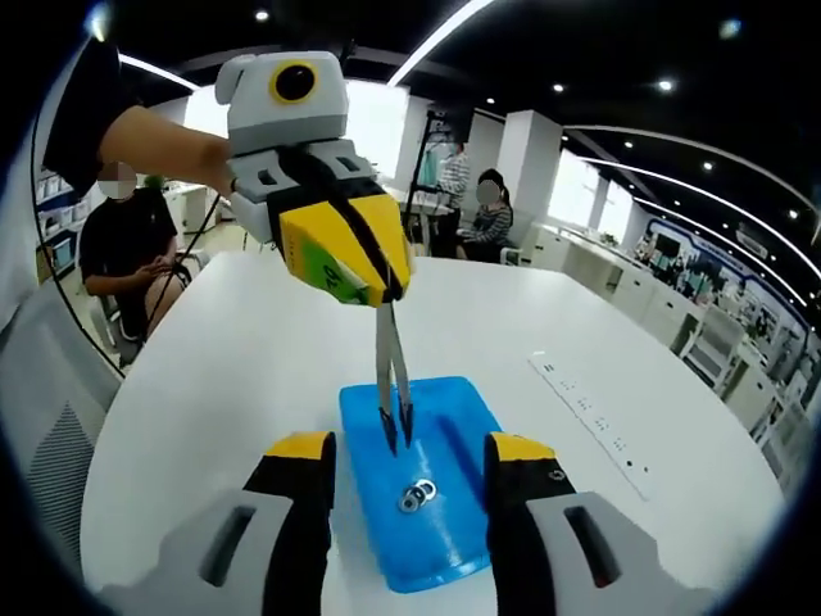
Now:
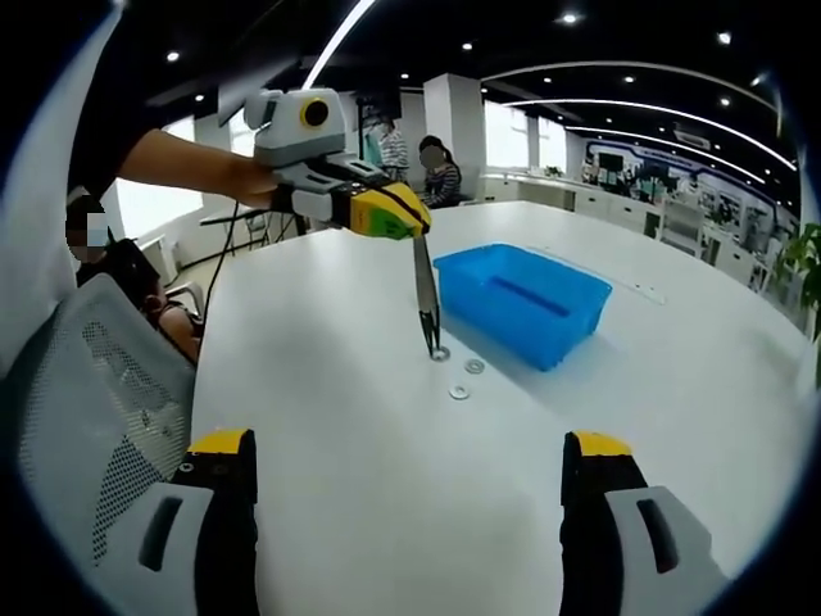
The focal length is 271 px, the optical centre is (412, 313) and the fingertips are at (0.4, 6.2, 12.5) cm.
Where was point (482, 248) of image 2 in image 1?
[441, 378]
